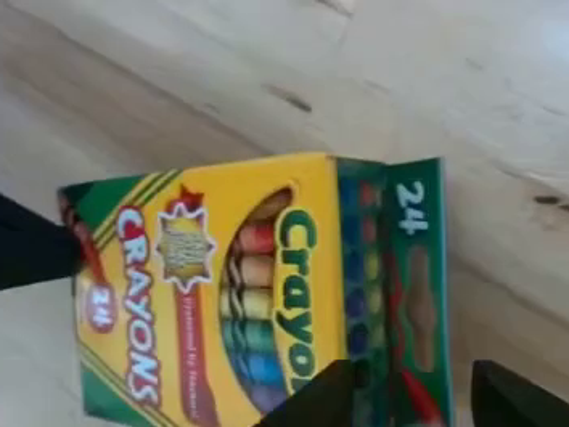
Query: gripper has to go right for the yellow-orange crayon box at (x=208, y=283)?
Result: no
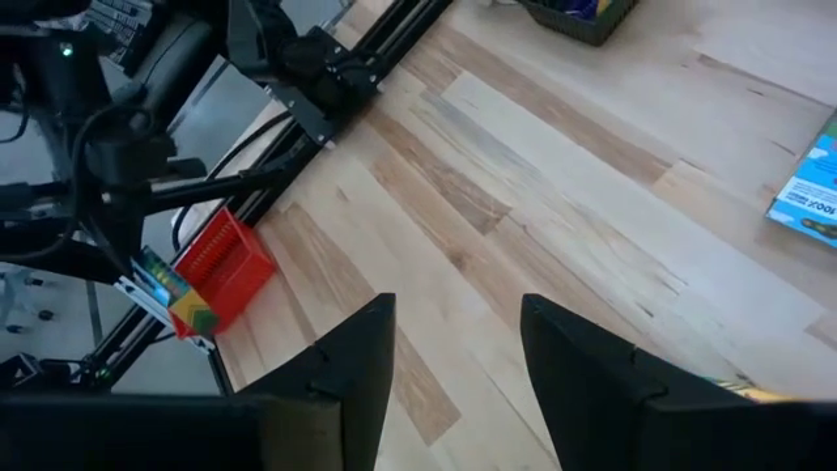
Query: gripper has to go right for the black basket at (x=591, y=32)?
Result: yes
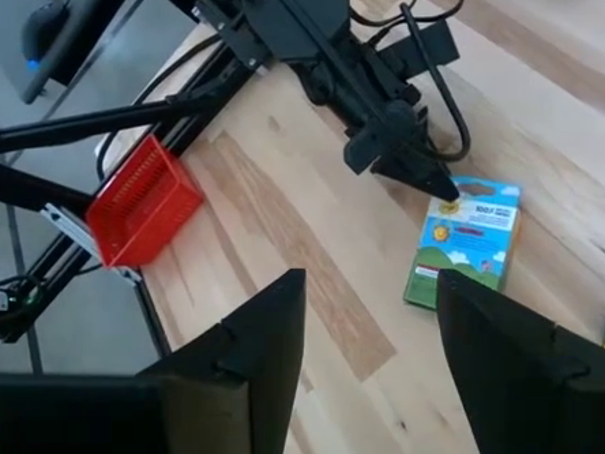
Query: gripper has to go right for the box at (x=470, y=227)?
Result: yes
